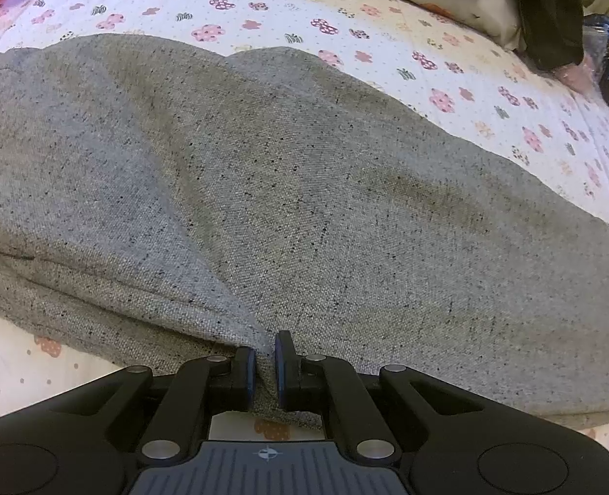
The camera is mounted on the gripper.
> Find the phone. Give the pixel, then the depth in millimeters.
I'd need a view that shows the phone, and this one doesn't.
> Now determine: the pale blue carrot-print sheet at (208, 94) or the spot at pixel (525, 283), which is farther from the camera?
I don't see the pale blue carrot-print sheet anywhere in the frame.
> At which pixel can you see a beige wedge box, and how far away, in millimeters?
I can't find the beige wedge box in this picture.
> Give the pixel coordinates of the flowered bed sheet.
(251, 15)
